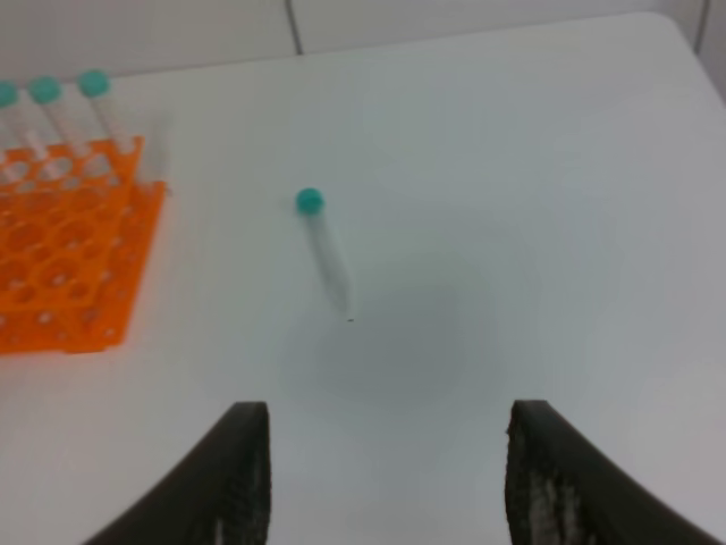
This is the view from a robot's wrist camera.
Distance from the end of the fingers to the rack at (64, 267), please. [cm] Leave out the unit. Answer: 40.3
